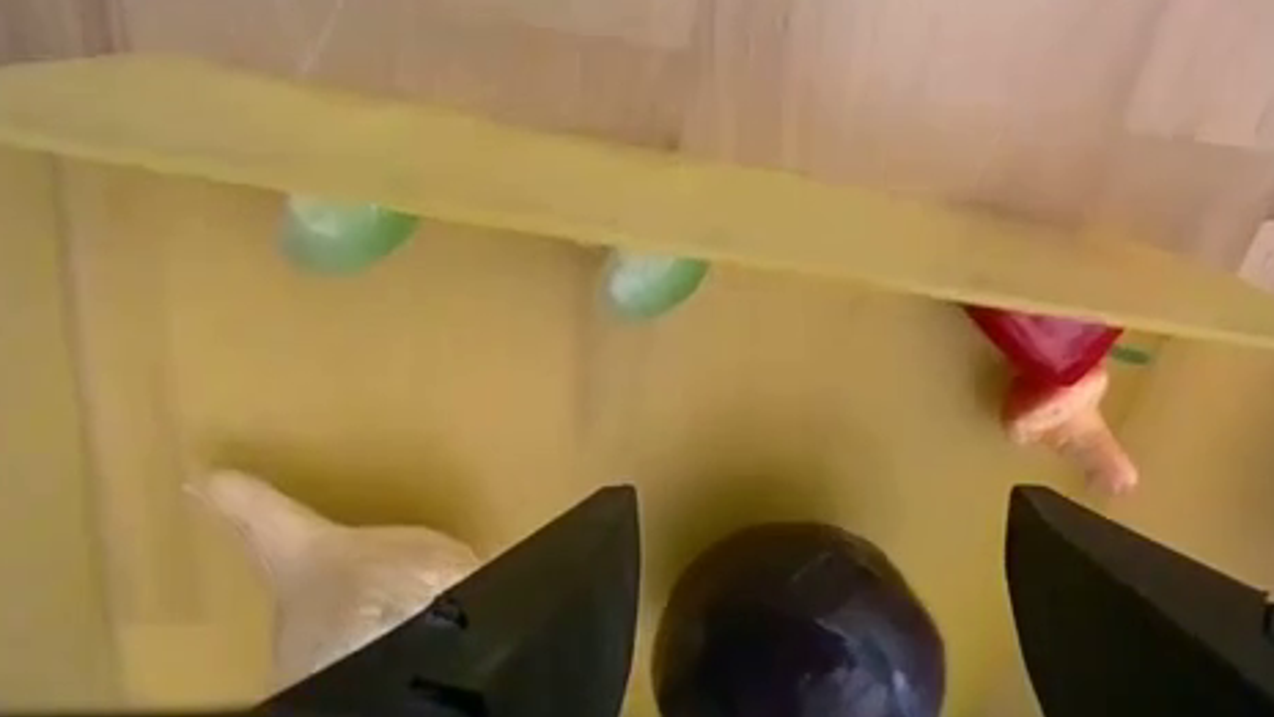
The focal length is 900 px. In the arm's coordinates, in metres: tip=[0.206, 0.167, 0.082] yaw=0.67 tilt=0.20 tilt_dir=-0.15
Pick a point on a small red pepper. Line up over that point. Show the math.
Small red pepper: pixel (1058, 347)
Going straight down, the gripper lands at: (745, 246)
Gap right in the image: about 0.066 m
Gap up in the image: about -0.019 m
Image right, in the arm's axes = (cos(yaw), sin(yaw)) = (cos(0.67), sin(0.67)) = (0.784, 0.621)
Image up, in the arm's axes = (-sin(yaw), cos(yaw)) = (-0.621, 0.784)
Move = gap right * image right + gap up * image up = 0.066 * (0.784, 0.621) + (-0.019) * (-0.621, 0.784) = (0.064, 0.026) m
New position = tip + move = (0.206, 0.167) + (0.064, 0.026) = (0.270, 0.193) m
Distance to move = sqrt(0.064^2 + 0.026^2) = 0.069 m
Lined up already (within 0.02 m)? 0.069 >= 0.02, so no
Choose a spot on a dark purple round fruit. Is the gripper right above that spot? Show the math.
Dark purple round fruit: pixel (800, 646)
Going straight down, the gripper lands at: (745, 246)
Gap right in the image: about 0.008 m
Gap up in the image: about -0.085 m
Image right, in the arm's axes = (cos(yaw), sin(yaw)) = (cos(0.67), sin(0.67)) = (0.784, 0.621)
Image up, in the arm's axes = (-sin(yaw), cos(yaw)) = (-0.621, 0.784)
Move = gap right * image right + gap up * image up = 0.008 * (0.784, 0.621) + (-0.085) * (-0.621, 0.784) = (0.059, -0.062) m
New position = tip + move = (0.206, 0.167) + (0.059, -0.062) = (0.265, 0.105) m
Distance to move = sqrt(0.059^2 + (-0.062)^2) = 0.086 m
Lined up (within 0.02 m)? 0.086 >= 0.02, so no
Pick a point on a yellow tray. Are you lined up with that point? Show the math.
Yellow tray: pixel (124, 353)
Going straight down, the gripper lands at: (745, 246)
Gap right in the image: about -0.127 m
Gap up in the image: about -0.013 m
Image right, in the arm's axes = (cos(yaw), sin(yaw)) = (cos(0.67), sin(0.67)) = (0.784, 0.621)
Image up, in the arm's axes = (-sin(yaw), cos(yaw)) = (-0.621, 0.784)
Move = gap right * image right + gap up * image up = -0.127 * (0.784, 0.621) + (-0.013) * (-0.621, 0.784) = (-0.091, -0.089) m
New position = tip + move = (0.206, 0.167) + (-0.091, -0.089) = (0.115, 0.078) m
Distance to move = sqrt((-0.091)^2 + (-0.089)^2) = 0.127 m
Lined up (within 0.02 m)? 0.127 >= 0.02, so no
